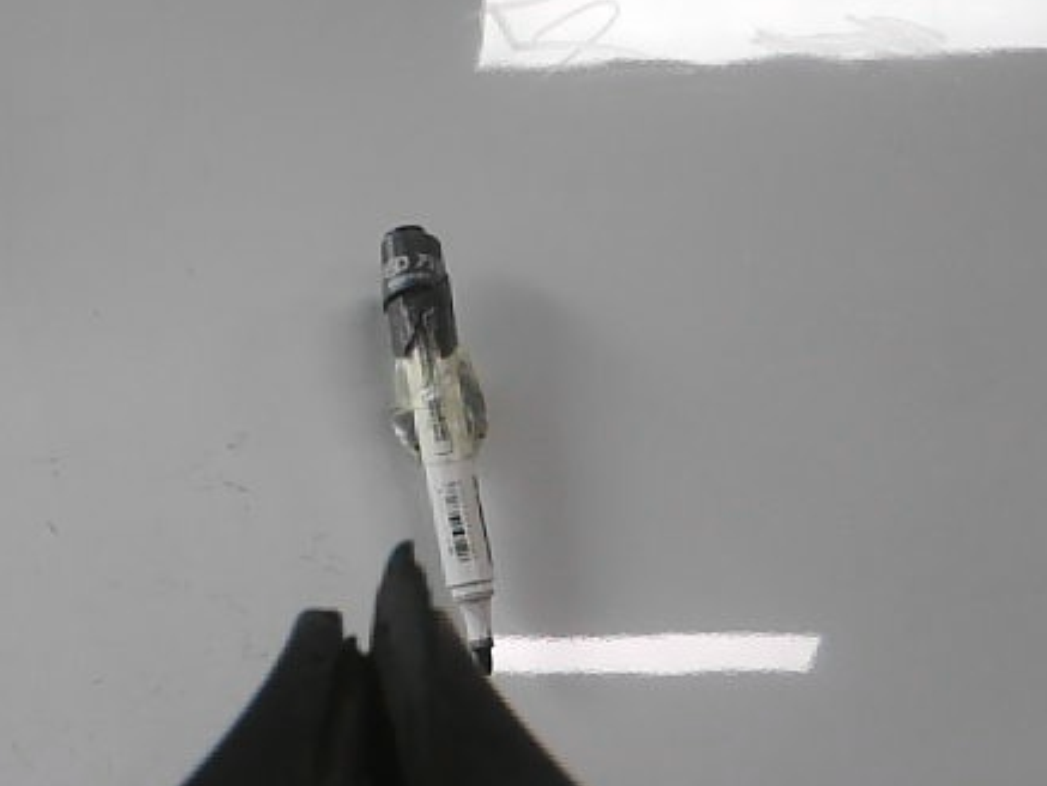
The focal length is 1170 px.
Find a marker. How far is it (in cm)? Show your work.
Pixel: (437, 396)
Opposite edges: (424, 231), (454, 599)
Apparent size = √((454 - 424)² + (599 - 231)²) = 369 px
True size ≈ 11.1 cm
Depth = focal length × true size / apparent size = 1170 × 11.1 / 369 = 35.2 cm
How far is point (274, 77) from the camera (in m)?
0.40
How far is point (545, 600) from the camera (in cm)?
36.2
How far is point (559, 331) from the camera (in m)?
0.38
